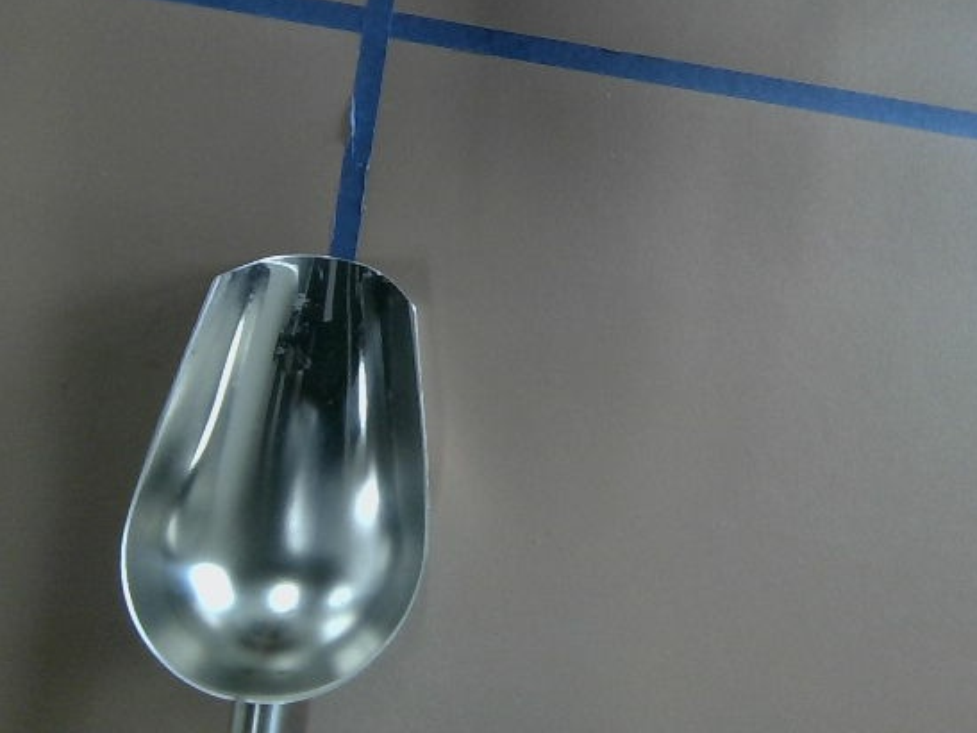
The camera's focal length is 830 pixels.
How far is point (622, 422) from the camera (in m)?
0.319
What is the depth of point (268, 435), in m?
0.284
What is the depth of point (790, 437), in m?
0.325
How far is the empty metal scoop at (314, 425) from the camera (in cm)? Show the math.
Actual size ≈ 14.9 cm
Edges: (223, 697), (367, 267)
Size in pixels = √((367 - 223)² + (697 - 267)²) = 453 px
Distance = focal length · actual size / size in pixels = 830 · 14.9 / 453 = 27.3 cm
